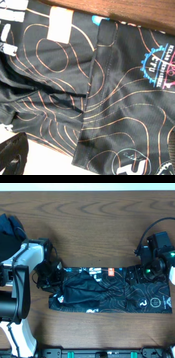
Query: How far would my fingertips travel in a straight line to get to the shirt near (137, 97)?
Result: 8.5 centimetres
